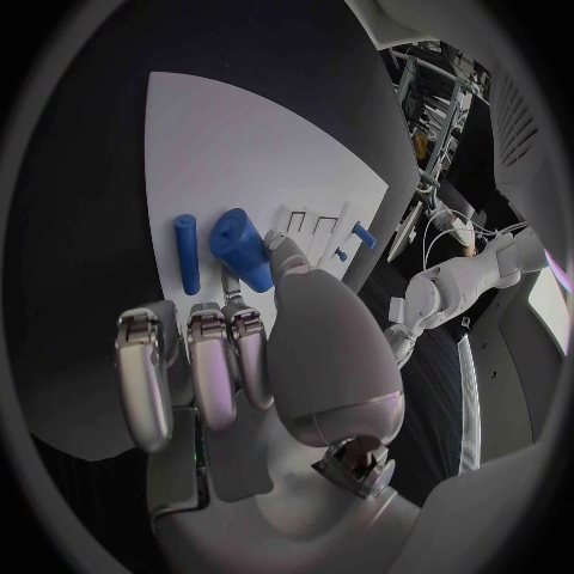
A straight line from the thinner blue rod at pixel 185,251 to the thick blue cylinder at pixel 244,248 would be 4.0 centimetres long.
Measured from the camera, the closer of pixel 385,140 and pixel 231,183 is pixel 231,183.
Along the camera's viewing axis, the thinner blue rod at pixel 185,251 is 9.4 centimetres out.
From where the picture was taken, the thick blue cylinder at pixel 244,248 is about 10.8 centimetres away.
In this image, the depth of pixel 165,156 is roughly 6.5 centimetres.
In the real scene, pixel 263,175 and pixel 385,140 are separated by 23.1 centimetres, point to point.
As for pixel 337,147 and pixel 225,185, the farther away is pixel 337,147.
